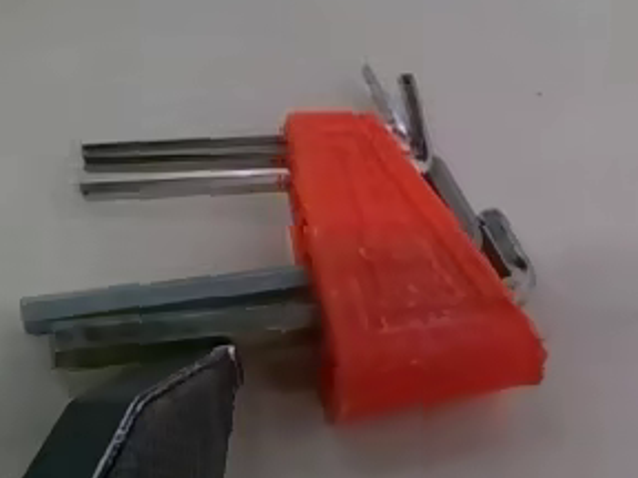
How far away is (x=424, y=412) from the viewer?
0.12 metres

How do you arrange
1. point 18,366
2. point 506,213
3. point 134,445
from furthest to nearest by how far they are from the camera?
point 506,213, point 18,366, point 134,445

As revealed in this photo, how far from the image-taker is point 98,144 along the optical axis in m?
0.13

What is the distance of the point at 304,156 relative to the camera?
0.426 ft

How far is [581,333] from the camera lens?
133 millimetres

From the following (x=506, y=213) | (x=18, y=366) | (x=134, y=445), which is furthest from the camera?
(x=506, y=213)

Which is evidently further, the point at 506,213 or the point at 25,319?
the point at 506,213

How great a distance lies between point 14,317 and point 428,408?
0.182 feet

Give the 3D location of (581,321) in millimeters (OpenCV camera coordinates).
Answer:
(42, 13, 134)

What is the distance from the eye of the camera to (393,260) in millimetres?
114

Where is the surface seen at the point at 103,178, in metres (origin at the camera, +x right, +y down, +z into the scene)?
(-0.031, -0.008, 0.131)

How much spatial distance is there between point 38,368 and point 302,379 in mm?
33

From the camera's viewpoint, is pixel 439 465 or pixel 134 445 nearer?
pixel 134 445

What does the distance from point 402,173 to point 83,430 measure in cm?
6.8

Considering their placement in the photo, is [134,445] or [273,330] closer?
[134,445]

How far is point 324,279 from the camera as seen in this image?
111 mm

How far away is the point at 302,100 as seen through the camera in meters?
0.15

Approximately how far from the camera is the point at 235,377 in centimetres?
11.1

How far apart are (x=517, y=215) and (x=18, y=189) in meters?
0.08

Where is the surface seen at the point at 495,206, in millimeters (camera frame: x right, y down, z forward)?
(30, -5, 147)

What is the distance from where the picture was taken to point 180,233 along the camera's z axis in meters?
0.13

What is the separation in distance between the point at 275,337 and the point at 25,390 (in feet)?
0.10
